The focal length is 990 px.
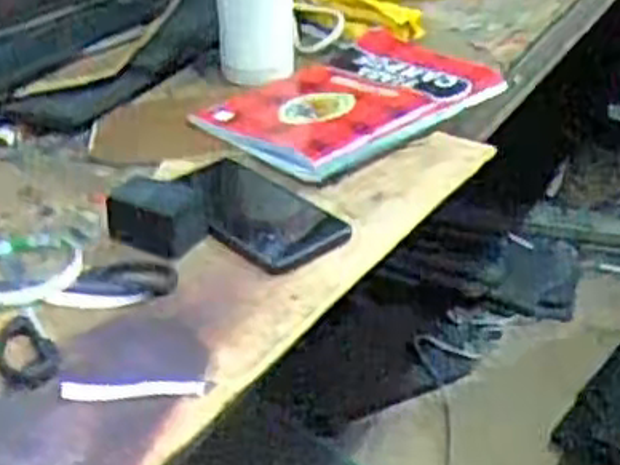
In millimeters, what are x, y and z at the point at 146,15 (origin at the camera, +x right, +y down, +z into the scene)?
(-164, -217, 977)

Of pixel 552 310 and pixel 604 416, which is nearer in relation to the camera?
pixel 604 416

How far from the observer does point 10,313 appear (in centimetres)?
66.8

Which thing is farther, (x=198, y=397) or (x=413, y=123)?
(x=413, y=123)

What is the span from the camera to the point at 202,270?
700mm

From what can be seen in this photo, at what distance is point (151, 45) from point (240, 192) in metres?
0.300

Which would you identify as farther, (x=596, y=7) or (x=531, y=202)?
(x=531, y=202)

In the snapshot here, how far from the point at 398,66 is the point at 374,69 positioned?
24 mm

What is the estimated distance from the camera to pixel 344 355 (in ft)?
5.439

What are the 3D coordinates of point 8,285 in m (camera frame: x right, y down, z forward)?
(-0.211, 0.037, 0.692)

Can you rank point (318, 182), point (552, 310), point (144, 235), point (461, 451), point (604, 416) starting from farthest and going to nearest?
point (552, 310), point (461, 451), point (604, 416), point (318, 182), point (144, 235)

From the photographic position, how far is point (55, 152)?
85.7 centimetres

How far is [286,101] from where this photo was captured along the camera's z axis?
0.882m

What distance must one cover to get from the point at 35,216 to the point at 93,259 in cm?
9.2

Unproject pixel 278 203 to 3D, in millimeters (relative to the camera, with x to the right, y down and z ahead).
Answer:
(-24, -22, 756)

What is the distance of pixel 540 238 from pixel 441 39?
985 millimetres

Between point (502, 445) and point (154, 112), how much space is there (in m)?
0.997

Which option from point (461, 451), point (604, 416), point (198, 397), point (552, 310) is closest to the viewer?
point (198, 397)

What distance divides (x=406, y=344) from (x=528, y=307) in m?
0.276

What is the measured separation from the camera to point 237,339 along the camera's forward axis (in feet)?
2.108

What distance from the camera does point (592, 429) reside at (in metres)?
1.484

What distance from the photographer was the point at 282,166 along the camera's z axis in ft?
2.615

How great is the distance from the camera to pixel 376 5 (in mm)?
1056
